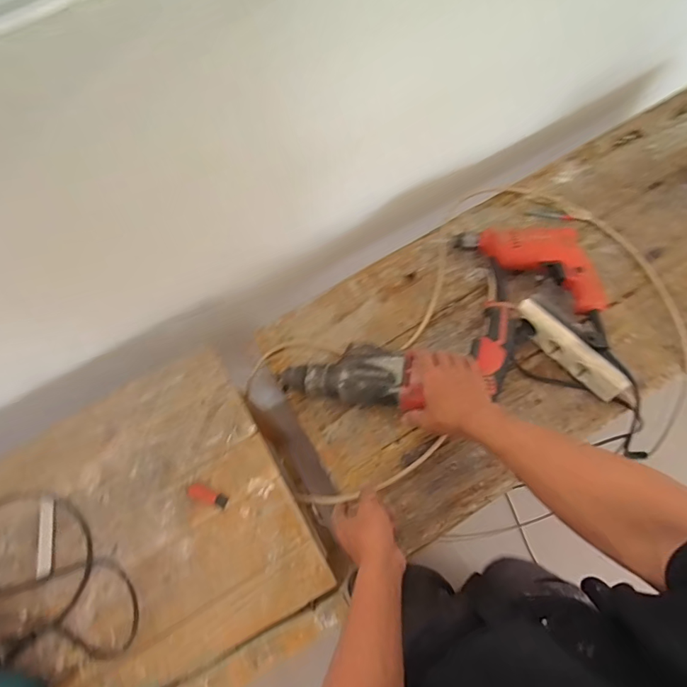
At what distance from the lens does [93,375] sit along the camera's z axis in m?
0.841

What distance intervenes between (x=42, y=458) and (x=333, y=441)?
456 mm

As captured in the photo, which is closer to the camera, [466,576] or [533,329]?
[533,329]

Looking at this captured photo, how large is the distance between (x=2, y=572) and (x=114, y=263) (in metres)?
0.557

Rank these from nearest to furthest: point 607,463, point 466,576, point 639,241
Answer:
point 607,463 < point 639,241 < point 466,576

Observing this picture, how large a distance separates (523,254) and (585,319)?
14.2cm

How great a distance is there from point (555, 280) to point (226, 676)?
75.6cm

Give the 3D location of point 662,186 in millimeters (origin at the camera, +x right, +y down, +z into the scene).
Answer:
(598, -294, 848)

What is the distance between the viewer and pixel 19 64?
709mm

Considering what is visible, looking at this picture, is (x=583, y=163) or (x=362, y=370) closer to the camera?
(x=362, y=370)

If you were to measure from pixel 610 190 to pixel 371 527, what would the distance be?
2.588 feet

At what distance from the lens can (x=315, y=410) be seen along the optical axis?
0.744m

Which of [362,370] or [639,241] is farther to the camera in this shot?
[639,241]

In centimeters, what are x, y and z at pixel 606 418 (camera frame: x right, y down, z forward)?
(40.4, 11.6, 69.4)

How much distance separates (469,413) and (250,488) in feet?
1.118

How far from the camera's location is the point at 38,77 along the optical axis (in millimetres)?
731

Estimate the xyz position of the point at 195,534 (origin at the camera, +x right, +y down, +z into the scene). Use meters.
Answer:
(-0.212, 0.274, 0.649)

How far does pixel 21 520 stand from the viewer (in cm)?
67.2

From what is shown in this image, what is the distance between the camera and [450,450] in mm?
694

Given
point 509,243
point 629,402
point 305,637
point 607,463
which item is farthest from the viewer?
point 509,243

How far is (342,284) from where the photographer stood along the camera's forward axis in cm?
83.6

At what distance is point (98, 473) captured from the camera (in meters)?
0.695

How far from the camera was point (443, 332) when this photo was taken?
77.8 cm
